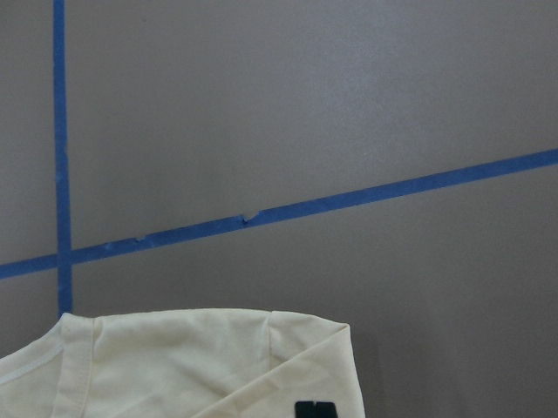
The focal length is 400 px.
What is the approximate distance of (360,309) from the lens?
24.8 cm

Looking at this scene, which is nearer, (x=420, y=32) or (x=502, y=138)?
(x=502, y=138)

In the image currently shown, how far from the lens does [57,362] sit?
25.2 centimetres

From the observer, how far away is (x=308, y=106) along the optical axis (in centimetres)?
29.1

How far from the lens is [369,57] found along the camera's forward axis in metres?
0.298

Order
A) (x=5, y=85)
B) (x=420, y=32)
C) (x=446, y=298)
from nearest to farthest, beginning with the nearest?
(x=446, y=298)
(x=420, y=32)
(x=5, y=85)

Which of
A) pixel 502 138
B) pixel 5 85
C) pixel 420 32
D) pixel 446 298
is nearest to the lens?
pixel 446 298

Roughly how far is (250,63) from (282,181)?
0.100m

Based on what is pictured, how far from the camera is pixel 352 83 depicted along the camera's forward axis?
29.3 centimetres

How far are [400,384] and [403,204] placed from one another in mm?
109

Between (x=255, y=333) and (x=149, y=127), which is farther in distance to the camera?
(x=149, y=127)

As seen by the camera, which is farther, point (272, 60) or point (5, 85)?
point (5, 85)

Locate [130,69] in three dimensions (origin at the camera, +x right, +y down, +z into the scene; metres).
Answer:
(-0.118, -0.109, 0.318)

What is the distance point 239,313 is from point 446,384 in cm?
12.7

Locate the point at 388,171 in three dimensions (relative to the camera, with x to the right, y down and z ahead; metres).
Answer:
(0.073, -0.024, 0.270)

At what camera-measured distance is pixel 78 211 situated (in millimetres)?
287

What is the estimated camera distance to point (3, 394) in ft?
0.817

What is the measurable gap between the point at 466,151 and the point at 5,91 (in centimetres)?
35.6

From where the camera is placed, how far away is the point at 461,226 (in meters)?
0.255

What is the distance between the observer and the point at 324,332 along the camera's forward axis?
23.8 cm

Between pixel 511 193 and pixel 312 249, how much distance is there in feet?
0.433

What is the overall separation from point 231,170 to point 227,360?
4.94 inches

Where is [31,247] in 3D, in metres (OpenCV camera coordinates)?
(-0.174, 0.028, 0.282)
